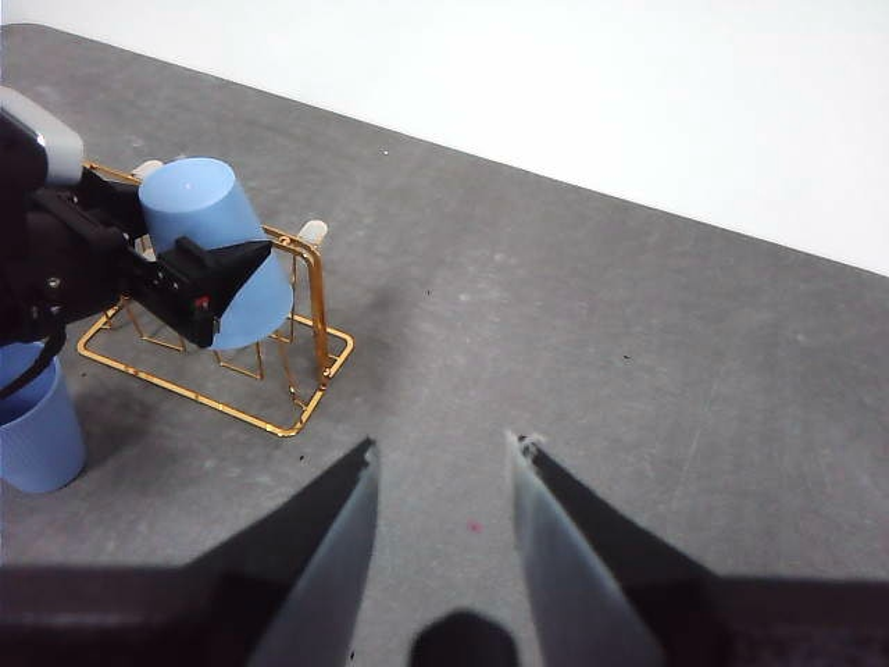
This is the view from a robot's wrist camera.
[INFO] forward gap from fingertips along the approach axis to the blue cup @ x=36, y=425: 258 mm
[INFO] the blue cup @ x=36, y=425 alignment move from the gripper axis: 282 mm to the left; 141 mm down
